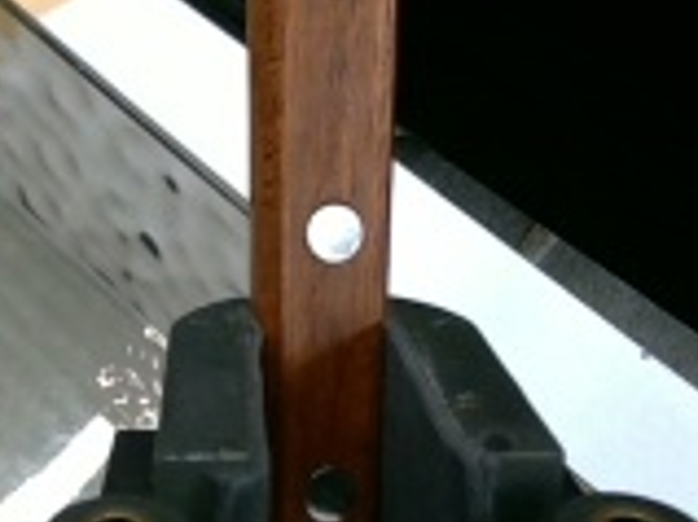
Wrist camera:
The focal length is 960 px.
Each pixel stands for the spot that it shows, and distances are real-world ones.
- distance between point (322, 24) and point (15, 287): 22 centimetres
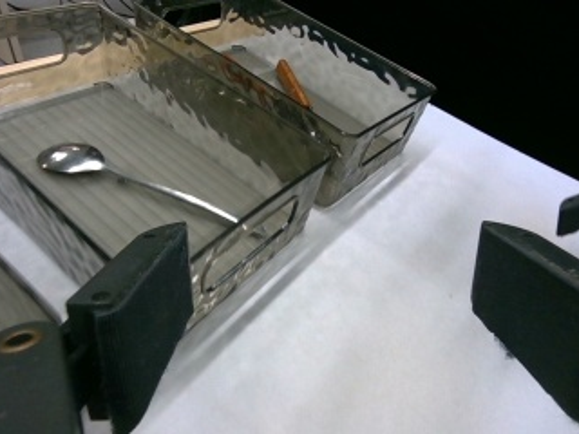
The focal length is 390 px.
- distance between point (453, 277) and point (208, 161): 23 centimetres
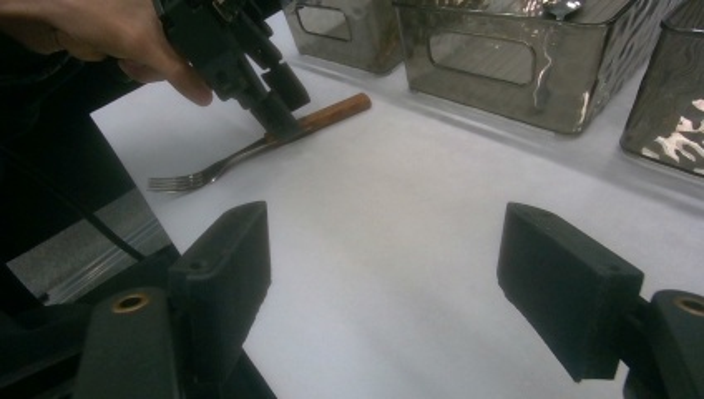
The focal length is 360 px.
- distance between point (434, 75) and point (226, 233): 26 centimetres
